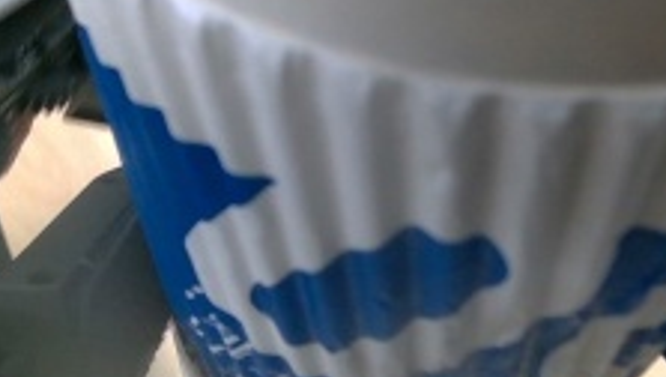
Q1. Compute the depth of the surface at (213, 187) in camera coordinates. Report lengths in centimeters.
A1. About 5.0 centimeters.

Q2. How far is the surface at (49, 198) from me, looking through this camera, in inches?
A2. Approximately 18.7 inches.

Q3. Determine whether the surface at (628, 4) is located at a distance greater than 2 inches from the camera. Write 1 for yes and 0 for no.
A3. 0

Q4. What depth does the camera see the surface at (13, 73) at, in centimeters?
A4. Roughly 14.4 centimeters from the viewpoint.

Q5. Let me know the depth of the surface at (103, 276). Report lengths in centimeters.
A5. Close to 7.0 centimeters.

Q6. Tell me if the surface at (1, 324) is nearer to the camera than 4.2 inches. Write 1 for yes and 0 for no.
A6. 1

